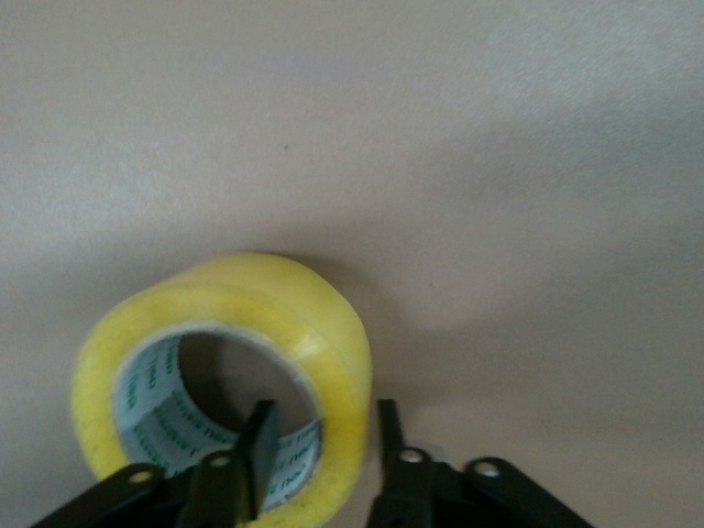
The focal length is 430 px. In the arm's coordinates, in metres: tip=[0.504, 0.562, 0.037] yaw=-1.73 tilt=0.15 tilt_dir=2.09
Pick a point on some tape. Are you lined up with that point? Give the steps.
Tape: pixel (253, 297)
Where the gripper would land: (326, 420)
Offset right in the image: about -0.018 m
Offset up in the image: about 0.056 m
Image right, in the arm's axes = (cos(yaw), sin(yaw)) = (cos(-1.73), sin(-1.73)) = (-0.159, -0.987)
Image up, in the arm's axes = (-sin(yaw), cos(yaw)) = (0.987, -0.159)
Move = offset right * image right + offset up * image up = -0.018 * (-0.159, -0.987) + 0.056 * (0.987, -0.159) = (0.058, 0.009) m
New position = tip + move = (0.504, 0.562) + (0.058, 0.009) = (0.562, 0.571) m
Distance to move = sqrt(0.058^2 + 0.009^2) = 0.059 m
Lined up (within 0.02 m)? 0.059 >= 0.02, so no
